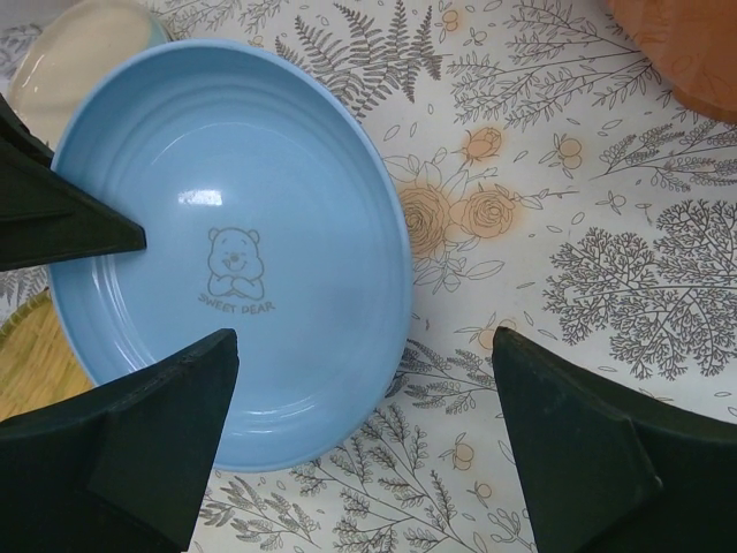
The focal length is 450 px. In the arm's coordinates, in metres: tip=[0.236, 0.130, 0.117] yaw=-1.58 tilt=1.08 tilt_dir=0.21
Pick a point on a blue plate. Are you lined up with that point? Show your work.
Blue plate: at (259, 192)
Where the gripper would land, going straight down: (402, 343)
Offset right in the picture ≈ -0.069 m
Offset up in the picture ≈ 0.071 m
Picture right, in the arm's axes = (cos(yaw), sin(yaw)) = (cos(-1.58), sin(-1.58)) = (-0.009, -1.000)
Picture up, in the arm's axes = (-sin(yaw), cos(yaw)) = (1.000, -0.009)
Move = offset right · picture right + offset up · picture up = -0.069 · (-0.009, -1.000) + 0.071 · (1.000, -0.009) = (0.072, 0.068) m
Target = tip + move = (0.236, 0.130) + (0.072, 0.068) = (0.308, 0.198) m
Distance to move = √(0.072² + 0.068²) = 0.099 m
Lined up (within 0.02 m)? 0.099 ≥ 0.02, so no
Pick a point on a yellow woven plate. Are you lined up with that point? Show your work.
Yellow woven plate: at (42, 373)
Where the gripper would land, going straight down: (402, 343)
Offset right in the picture ≈ -0.310 m
Offset up in the picture ≈ -0.019 m
Picture right, in the arm's axes = (cos(yaw), sin(yaw)) = (cos(-1.58), sin(-1.58)) = (-0.009, -1.000)
Picture up, in the arm's axes = (-sin(yaw), cos(yaw)) = (1.000, -0.009)
Move = offset right · picture right + offset up · picture up = -0.310 · (-0.009, -1.000) + (-0.019) · (1.000, -0.009) = (-0.016, 0.310) m
Target = tip + move = (0.236, 0.130) + (-0.016, 0.310) = (0.220, 0.440) m
Distance to move = √((-0.016)² + 0.310²) = 0.310 m
Lined up (within 0.02 m)? 0.310 ≥ 0.02, so no
